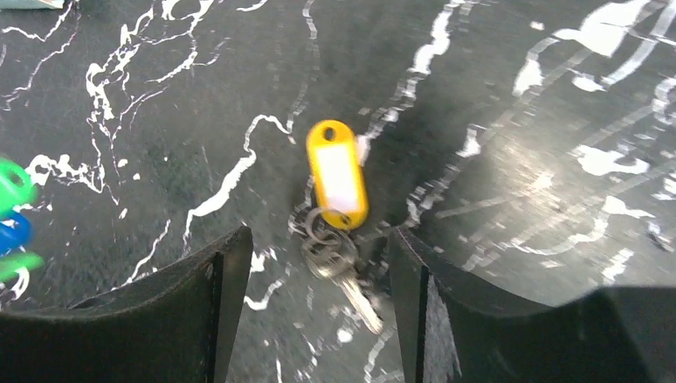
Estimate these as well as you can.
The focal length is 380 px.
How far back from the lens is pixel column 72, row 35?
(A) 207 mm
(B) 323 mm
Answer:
(A) 207 mm
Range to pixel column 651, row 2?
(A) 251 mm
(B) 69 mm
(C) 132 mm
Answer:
(C) 132 mm
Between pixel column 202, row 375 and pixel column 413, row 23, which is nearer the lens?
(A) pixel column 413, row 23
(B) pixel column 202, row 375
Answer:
(B) pixel column 202, row 375
